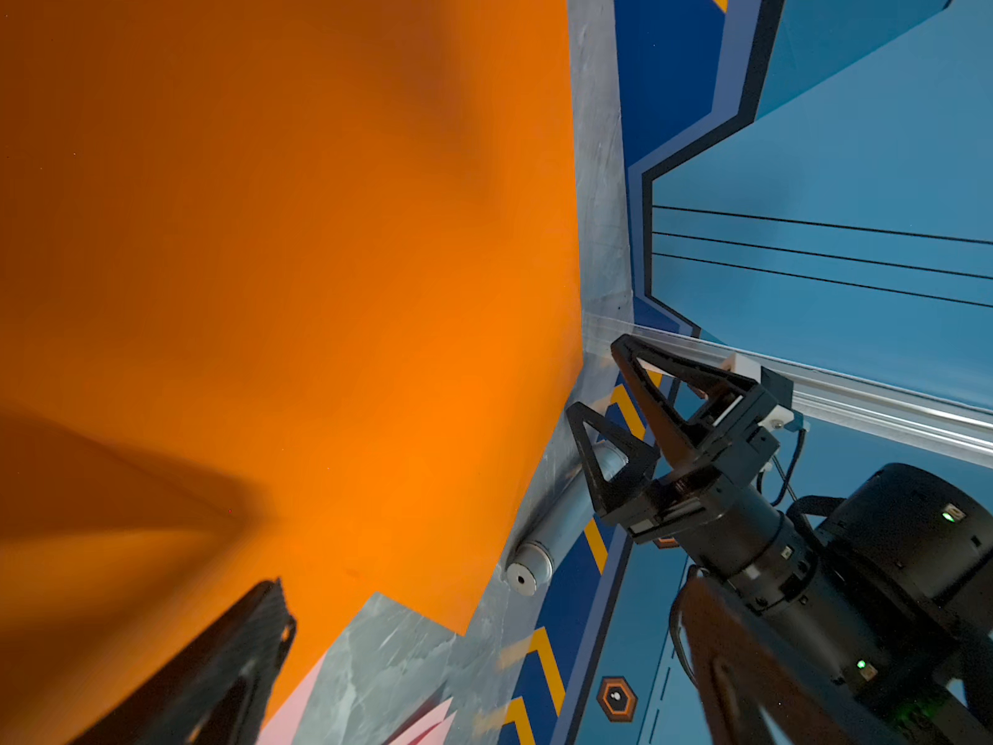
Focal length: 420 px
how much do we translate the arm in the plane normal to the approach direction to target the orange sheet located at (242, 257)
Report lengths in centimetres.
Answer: left 5.0 / up 6.8
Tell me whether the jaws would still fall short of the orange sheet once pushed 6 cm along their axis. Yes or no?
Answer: No
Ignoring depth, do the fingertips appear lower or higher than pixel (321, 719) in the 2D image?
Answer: Higher
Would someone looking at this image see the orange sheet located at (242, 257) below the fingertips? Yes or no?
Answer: No
